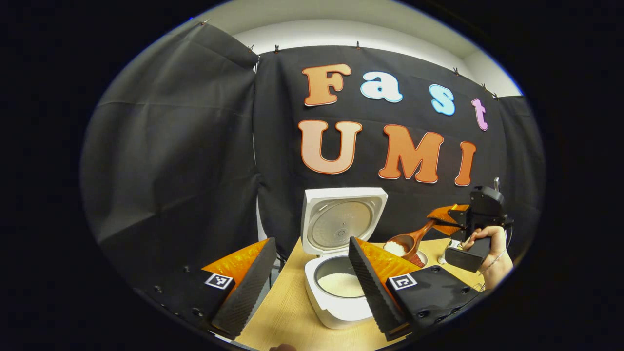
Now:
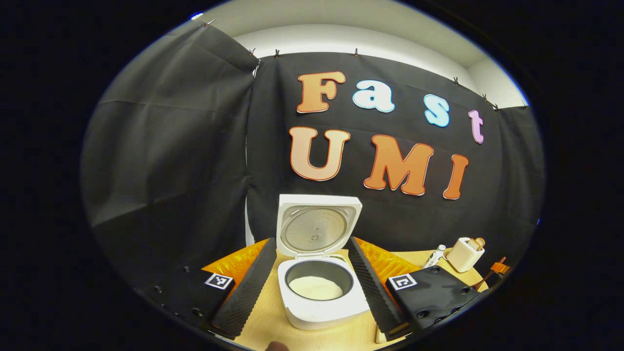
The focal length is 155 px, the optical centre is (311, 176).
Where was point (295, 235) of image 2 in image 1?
[321, 232]
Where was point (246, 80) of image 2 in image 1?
[248, 76]
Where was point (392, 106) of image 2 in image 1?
[400, 96]
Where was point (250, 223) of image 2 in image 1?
[263, 223]
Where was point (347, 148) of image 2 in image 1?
[360, 139]
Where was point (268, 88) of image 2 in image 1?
[272, 84]
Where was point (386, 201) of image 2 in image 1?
[401, 191]
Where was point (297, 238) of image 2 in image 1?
[323, 234]
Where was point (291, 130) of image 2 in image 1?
[300, 124]
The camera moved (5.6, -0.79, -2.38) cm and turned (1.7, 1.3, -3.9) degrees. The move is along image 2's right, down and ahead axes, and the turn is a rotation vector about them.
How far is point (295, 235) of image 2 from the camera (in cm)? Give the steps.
In image 1: (321, 232)
Lens distortion: too large to triangulate
Depth by eye: about 43.0 cm
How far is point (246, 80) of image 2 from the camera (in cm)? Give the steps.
In image 1: (248, 76)
Lens distortion: too large to triangulate
Depth by eye: about 77.1 cm
